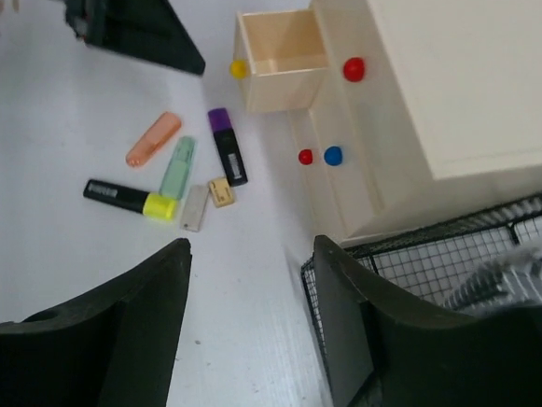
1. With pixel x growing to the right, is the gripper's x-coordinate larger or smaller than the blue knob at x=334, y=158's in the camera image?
smaller
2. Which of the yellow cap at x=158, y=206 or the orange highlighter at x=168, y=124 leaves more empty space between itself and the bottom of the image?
the orange highlighter
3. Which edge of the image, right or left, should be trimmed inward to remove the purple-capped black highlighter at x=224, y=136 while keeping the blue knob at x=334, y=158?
left
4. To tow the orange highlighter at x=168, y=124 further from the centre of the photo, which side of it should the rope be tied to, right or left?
left
